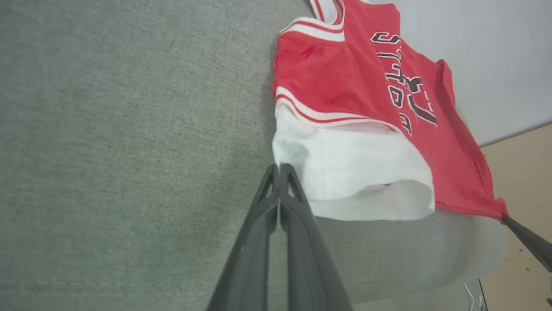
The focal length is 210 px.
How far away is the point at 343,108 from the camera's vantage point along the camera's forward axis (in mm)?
186

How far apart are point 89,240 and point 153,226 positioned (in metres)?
0.027

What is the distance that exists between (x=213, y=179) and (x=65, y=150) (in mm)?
71

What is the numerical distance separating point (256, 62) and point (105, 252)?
0.511 ft

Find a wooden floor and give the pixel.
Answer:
[522, 172]

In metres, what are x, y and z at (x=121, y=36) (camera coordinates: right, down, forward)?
(-0.091, -0.076, 0.118)

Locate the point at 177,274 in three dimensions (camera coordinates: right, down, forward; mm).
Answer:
(-53, 58, 111)

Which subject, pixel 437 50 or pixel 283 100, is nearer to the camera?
pixel 283 100

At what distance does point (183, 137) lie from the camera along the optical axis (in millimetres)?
124

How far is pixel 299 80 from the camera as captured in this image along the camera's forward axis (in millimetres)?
169

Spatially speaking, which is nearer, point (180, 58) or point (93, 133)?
point (93, 133)

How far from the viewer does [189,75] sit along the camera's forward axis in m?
0.134

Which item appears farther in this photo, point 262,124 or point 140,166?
point 262,124

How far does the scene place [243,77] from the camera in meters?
0.155

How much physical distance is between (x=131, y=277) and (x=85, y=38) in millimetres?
129

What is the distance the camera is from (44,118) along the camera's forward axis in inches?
3.63

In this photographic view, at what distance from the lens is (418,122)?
0.285 meters

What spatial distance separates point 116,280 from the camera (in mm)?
97
